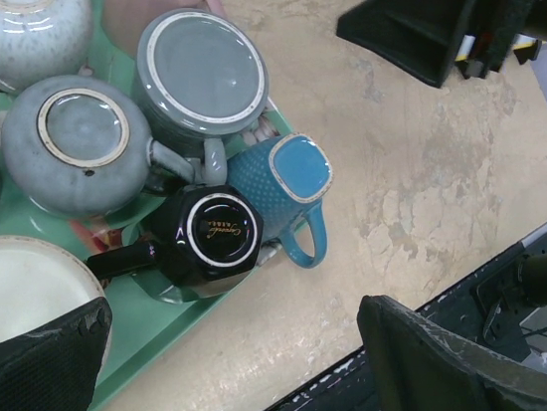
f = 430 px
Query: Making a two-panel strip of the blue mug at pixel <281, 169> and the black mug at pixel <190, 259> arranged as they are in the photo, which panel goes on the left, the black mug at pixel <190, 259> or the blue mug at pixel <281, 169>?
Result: the black mug
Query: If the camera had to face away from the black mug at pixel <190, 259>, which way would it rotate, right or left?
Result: right
